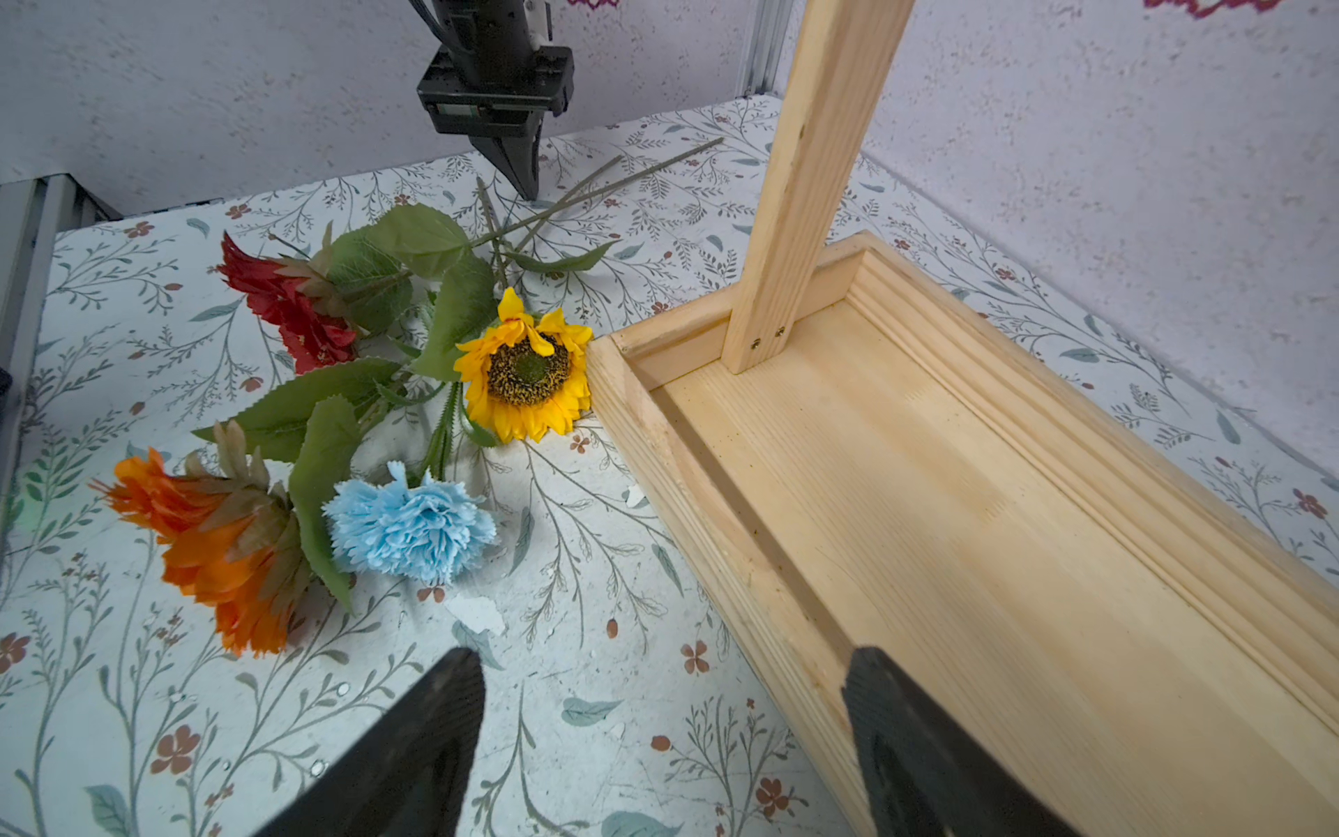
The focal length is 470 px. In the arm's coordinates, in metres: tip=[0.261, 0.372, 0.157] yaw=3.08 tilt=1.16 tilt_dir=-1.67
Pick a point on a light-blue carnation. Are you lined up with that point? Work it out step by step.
Light-blue carnation: pixel (410, 524)
Spot straight below the gripper: (641, 757)
Error right in the picture: about -0.105 m
Error up in the picture: about 0.071 m
Picture right, in the arm's axes = (cos(yaw), sin(yaw)) = (cos(3.08), sin(3.08)) = (-0.998, 0.062)
Picture up, in the arm's axes = (-sin(yaw), cos(yaw)) = (-0.062, -0.998)
Move = error right * picture right + error up * picture up = -0.105 * (-0.998, 0.062) + 0.071 * (-0.062, -0.998) = (0.100, -0.077) m
New position = tip + move = (0.261, 0.372) + (0.100, -0.077) = (0.361, 0.295) m
Distance to move = sqrt(0.100^2 + (-0.077)^2) = 0.126 m
Lined up (within 0.02 m)? 0.126 >= 0.02, so no
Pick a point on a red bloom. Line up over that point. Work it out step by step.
Red bloom: pixel (285, 303)
Spot straight below the gripper: (641, 757)
Error right in the picture: about -0.202 m
Error up in the picture: about 0.180 m
Picture right, in the arm's axes = (cos(yaw), sin(yaw)) = (cos(3.08), sin(3.08)) = (-0.998, 0.062)
Picture up, in the arm's axes = (-sin(yaw), cos(yaw)) = (-0.062, -0.998)
Move = error right * picture right + error up * picture up = -0.202 * (-0.998, 0.062) + 0.180 * (-0.062, -0.998) = (0.190, -0.192) m
New position = tip + move = (0.261, 0.372) + (0.190, -0.192) = (0.451, 0.180) m
Distance to move = sqrt(0.190^2 + (-0.192)^2) = 0.270 m
Lined up to begin with (within 0.02 m)? 0.270 >= 0.02, so no
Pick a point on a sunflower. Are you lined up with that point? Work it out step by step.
Sunflower: pixel (526, 369)
Spot straight below the gripper: (641, 757)
Error right in the picture: about -0.076 m
Error up in the picture: about 0.171 m
Picture right, in the arm's axes = (cos(yaw), sin(yaw)) = (cos(3.08), sin(3.08)) = (-0.998, 0.062)
Picture up, in the arm's axes = (-sin(yaw), cos(yaw)) = (-0.062, -0.998)
Move = error right * picture right + error up * picture up = -0.076 * (-0.998, 0.062) + 0.171 * (-0.062, -0.998) = (0.065, -0.175) m
New position = tip + move = (0.261, 0.372) + (0.065, -0.175) = (0.326, 0.197) m
Distance to move = sqrt(0.065^2 + (-0.175)^2) = 0.187 m
Lined up (within 0.02 m)? 0.187 >= 0.02, so no
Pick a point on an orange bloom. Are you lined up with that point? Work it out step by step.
Orange bloom: pixel (209, 537)
Spot straight below the gripper: (641, 757)
Error right in the picture: about -0.165 m
Error up in the picture: about 0.054 m
Picture right, in the arm's axes = (cos(yaw), sin(yaw)) = (cos(3.08), sin(3.08)) = (-0.998, 0.062)
Picture up, in the arm's axes = (-sin(yaw), cos(yaw)) = (-0.062, -0.998)
Move = error right * picture right + error up * picture up = -0.165 * (-0.998, 0.062) + 0.054 * (-0.062, -0.998) = (0.161, -0.064) m
New position = tip + move = (0.261, 0.372) + (0.161, -0.064) = (0.422, 0.308) m
Distance to move = sqrt(0.161^2 + (-0.064)^2) = 0.173 m
Lined up (within 0.02 m)? 0.173 >= 0.02, so no
